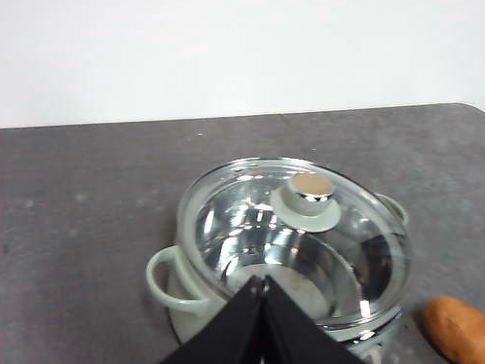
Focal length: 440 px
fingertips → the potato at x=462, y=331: 0.445m
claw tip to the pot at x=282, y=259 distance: 0.437m
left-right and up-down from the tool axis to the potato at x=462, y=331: right: 0.226m, then down: 0.239m
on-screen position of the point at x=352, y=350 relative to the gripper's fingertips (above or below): below
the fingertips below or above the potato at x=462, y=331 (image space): above
